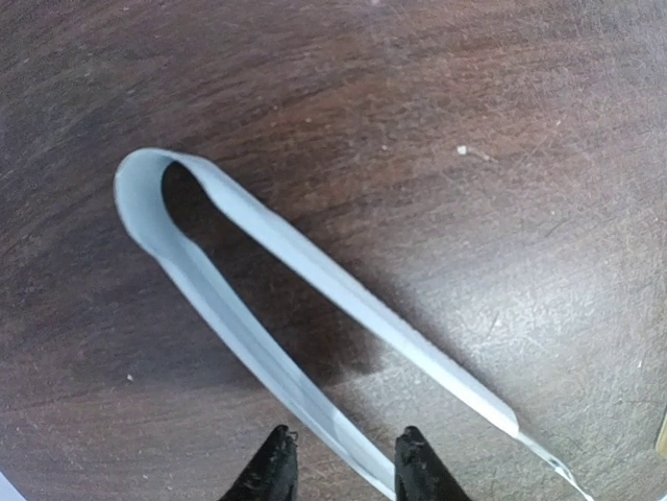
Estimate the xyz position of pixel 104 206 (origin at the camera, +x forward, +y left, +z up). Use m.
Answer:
(0.086, 0.070, 0.016)

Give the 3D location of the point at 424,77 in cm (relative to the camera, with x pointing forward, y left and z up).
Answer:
(8.6, -2.3, 5.1)

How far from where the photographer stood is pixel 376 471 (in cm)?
12.5

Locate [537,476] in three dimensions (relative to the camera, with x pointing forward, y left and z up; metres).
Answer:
(0.145, -0.105, -0.116)

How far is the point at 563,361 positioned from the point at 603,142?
0.087 meters

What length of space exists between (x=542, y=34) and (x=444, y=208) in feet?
0.225

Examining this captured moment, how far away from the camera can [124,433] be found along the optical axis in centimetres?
10.9

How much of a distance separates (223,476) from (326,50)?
15.5cm

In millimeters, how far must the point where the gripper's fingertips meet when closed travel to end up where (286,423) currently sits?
29

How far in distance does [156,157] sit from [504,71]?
0.104m

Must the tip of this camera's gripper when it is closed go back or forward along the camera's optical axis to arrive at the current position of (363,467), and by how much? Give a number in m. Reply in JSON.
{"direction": "forward", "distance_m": 0.031}

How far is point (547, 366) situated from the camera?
12.0 centimetres

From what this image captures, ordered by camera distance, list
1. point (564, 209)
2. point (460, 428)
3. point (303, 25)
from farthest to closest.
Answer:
point (460, 428), point (564, 209), point (303, 25)

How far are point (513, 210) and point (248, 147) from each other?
0.080 m

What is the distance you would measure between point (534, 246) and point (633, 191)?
5.5 cm

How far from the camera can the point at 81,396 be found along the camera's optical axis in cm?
10.3

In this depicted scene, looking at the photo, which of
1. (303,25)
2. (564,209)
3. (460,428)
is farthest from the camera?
(460,428)

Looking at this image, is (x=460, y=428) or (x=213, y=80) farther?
(x=460, y=428)

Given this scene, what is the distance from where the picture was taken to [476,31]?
0.083 metres

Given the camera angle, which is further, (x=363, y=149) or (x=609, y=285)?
(x=609, y=285)

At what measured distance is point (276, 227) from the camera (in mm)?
94

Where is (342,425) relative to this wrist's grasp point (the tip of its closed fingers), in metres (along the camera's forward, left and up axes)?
(0.023, 0.001, -0.005)

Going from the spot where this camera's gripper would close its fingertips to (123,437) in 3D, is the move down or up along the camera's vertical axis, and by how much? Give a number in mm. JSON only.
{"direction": "down", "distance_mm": 18}

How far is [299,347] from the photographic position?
0.344ft

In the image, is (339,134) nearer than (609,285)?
Yes

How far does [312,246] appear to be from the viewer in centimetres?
9.6

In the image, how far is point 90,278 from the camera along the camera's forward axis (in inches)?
3.59
